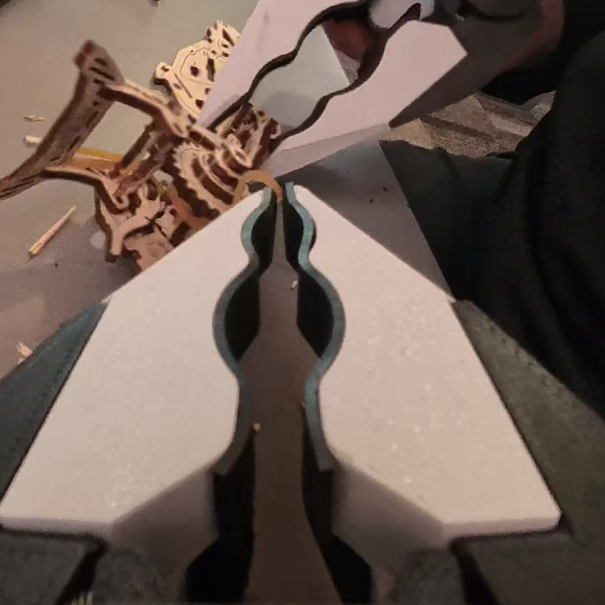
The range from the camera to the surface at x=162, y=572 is 0.074 m.
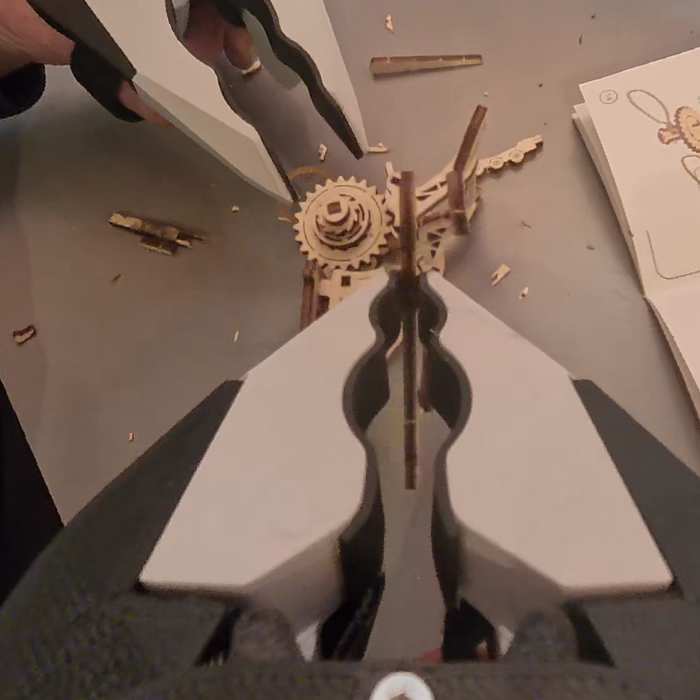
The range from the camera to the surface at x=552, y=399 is 0.088 m.
